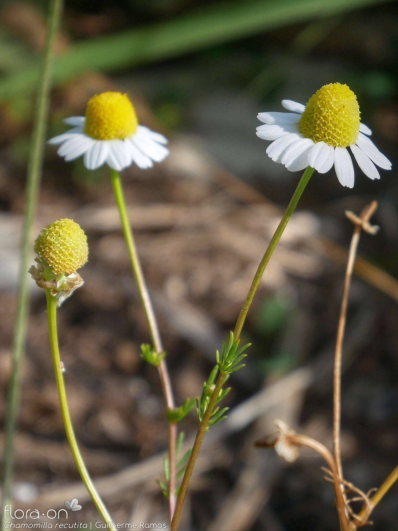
Measured from the camera, the closer of the spot at (49, 240) and the green flower stem @ (149, 320) is the spot at (49, 240).
Looking through the camera, the chamomile flower head @ (322, 135) is about 12.0 cm away.
Comparing the spot at (65, 275) and the spot at (87, 129), the more distant object is the spot at (87, 129).
The z-distance from the camera to the spot at (370, 165) is 11.6 cm.
The distance from the green flower stem @ (149, 320) to the chamomile flower head @ (322, 135) is 4.0 cm.
Taking depth into account, the spot at (65, 275) and the spot at (370, 165) are 4.6 cm apart.
